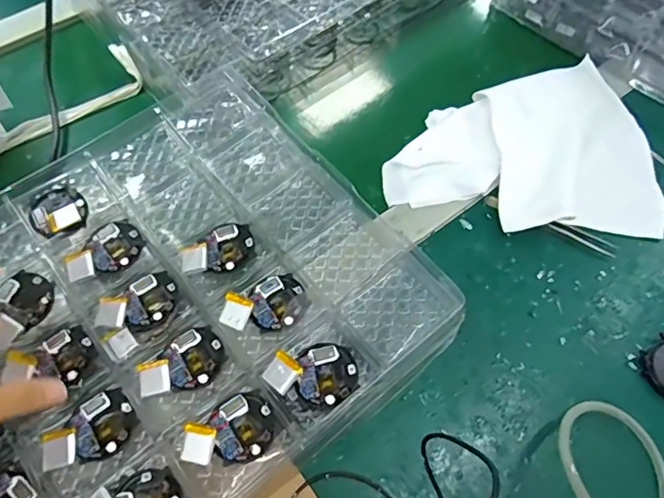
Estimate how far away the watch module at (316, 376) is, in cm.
34.7
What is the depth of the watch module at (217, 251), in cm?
39.6
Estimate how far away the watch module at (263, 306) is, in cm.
37.3
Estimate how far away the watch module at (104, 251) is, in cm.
39.7
